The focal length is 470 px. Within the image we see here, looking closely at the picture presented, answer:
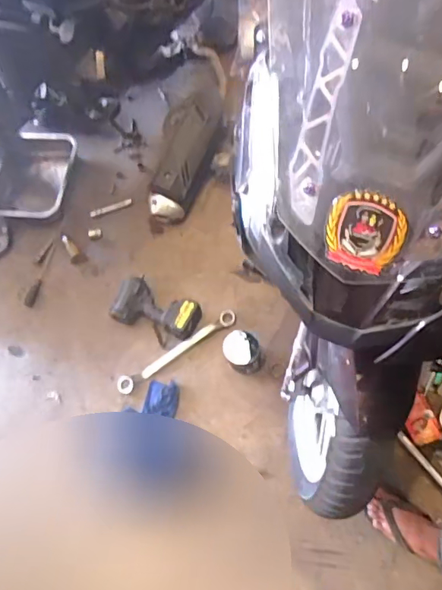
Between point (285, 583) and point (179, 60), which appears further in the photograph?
point (179, 60)

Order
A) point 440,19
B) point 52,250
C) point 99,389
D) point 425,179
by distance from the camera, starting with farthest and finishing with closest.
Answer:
point 52,250
point 99,389
point 425,179
point 440,19

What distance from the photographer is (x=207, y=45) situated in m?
2.43

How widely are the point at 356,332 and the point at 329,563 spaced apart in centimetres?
87.9

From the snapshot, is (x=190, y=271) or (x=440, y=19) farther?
(x=190, y=271)

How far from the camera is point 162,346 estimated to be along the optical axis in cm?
148.1

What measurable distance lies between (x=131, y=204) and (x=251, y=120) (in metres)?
1.31

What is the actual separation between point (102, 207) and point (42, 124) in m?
0.50

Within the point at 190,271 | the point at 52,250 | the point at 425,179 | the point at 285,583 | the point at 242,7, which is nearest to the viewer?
the point at 425,179

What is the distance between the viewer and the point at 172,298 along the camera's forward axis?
1553mm

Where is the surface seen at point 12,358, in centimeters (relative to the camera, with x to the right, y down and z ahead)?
(-67.7, 21.5, 158.1)

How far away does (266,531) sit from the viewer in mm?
1197

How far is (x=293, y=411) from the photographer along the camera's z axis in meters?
1.21

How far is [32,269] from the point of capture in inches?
68.98

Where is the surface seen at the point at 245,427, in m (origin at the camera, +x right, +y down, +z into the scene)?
(0.072, 0.385, 1.311)

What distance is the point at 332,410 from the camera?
972mm

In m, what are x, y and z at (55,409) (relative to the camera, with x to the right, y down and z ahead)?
(-0.500, 0.355, 1.440)

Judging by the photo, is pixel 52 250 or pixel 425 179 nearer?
pixel 425 179

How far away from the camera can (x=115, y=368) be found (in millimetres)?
1467

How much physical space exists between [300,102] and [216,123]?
138.8 cm

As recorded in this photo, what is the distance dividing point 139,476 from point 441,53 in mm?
1207

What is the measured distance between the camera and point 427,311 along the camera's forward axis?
52.8 cm

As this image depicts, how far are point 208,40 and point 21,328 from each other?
5.457 feet
